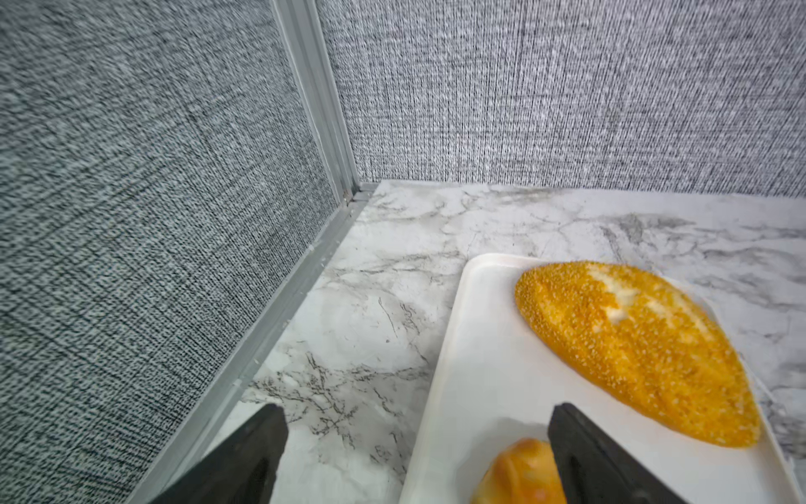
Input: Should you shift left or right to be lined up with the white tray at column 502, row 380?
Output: right
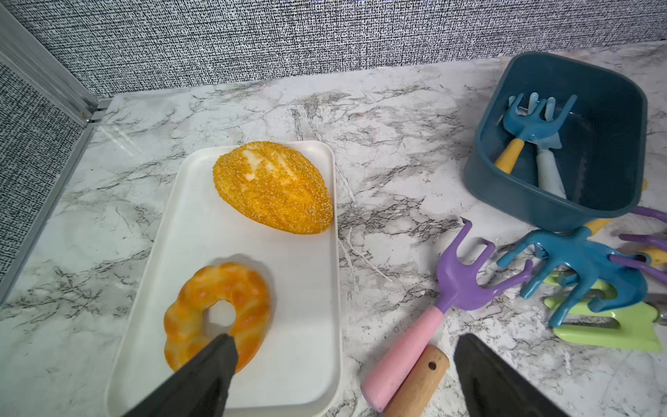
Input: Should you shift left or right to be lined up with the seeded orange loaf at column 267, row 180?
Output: left
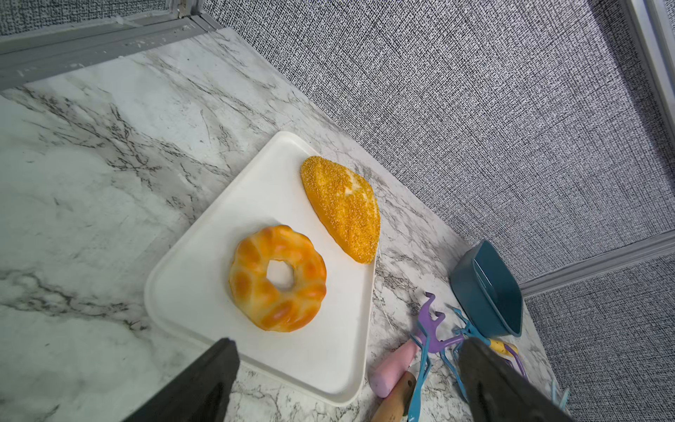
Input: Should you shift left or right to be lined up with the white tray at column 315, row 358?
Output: left
